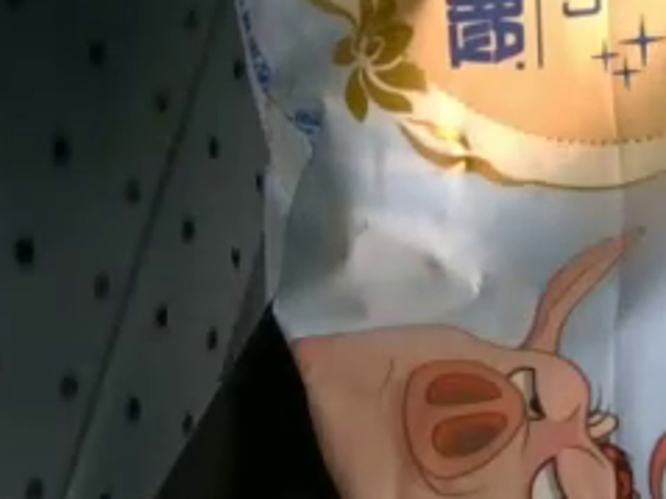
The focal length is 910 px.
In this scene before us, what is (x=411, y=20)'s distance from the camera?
88 millimetres

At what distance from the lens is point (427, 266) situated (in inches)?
3.48

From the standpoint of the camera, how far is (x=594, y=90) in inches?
3.30

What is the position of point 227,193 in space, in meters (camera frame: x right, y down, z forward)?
(-0.030, -0.016, 0.284)

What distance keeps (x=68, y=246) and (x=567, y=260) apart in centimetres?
17.2

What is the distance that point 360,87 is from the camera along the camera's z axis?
9.0cm

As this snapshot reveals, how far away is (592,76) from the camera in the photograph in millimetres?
84

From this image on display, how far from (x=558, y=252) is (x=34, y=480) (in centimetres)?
18.2

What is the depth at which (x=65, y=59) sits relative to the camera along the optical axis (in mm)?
230

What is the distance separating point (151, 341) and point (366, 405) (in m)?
0.180

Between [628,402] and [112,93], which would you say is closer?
[628,402]

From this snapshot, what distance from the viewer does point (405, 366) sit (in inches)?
3.50

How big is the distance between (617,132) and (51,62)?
17.2 cm

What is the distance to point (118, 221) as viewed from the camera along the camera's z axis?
0.249m

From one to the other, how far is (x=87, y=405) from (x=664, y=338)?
0.188 m

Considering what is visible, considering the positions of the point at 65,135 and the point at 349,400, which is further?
the point at 65,135

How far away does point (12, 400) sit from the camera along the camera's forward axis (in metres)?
0.225

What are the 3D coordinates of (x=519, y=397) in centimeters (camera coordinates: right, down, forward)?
(1.8, 1.4, 8.6)

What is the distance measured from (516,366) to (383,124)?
27mm

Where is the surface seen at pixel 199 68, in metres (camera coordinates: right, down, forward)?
(-0.036, -0.051, 0.270)

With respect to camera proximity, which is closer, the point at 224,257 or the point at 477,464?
the point at 477,464
